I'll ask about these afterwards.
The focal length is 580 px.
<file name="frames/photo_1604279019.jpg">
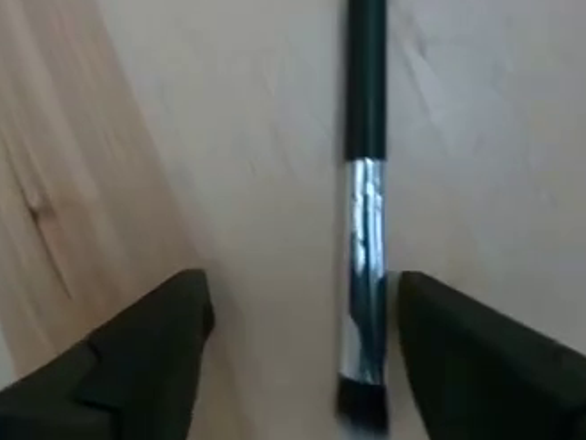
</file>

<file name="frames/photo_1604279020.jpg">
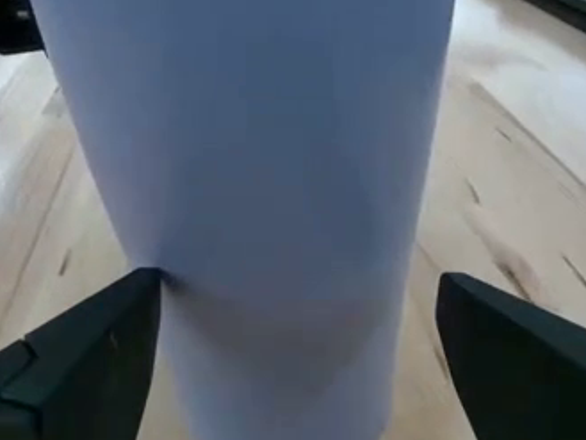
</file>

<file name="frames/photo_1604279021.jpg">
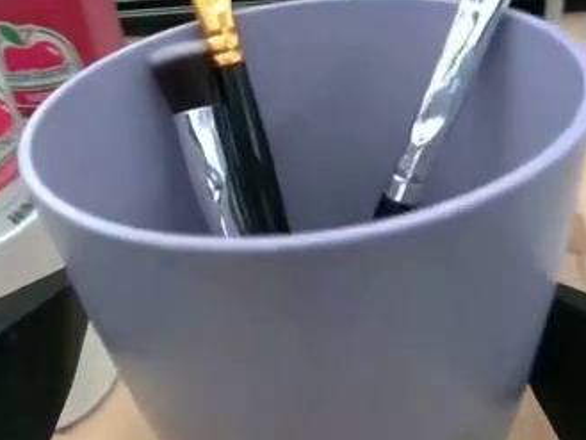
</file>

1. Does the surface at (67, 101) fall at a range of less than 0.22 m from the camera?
yep
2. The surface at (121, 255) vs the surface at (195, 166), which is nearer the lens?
surface at (121, 255)
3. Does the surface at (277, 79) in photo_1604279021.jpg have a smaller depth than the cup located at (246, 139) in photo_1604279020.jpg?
nope
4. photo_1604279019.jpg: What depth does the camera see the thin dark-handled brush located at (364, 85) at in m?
0.094
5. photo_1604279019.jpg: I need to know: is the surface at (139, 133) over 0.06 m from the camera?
yep
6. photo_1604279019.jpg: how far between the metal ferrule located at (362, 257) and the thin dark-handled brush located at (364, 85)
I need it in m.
0.028
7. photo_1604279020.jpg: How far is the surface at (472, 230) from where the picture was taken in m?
0.227
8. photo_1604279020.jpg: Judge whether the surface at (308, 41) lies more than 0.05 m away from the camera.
yep
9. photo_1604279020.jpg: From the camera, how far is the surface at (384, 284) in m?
0.115
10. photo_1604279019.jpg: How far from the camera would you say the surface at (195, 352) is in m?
0.092
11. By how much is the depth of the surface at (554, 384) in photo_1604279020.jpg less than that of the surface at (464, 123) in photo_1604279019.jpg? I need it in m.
0.021
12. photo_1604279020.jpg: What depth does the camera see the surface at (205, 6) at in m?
0.070
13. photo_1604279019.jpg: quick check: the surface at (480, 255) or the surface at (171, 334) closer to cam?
surface at (171, 334)
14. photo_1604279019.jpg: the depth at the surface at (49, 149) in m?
0.089
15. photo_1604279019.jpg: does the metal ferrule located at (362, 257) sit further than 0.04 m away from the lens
yep
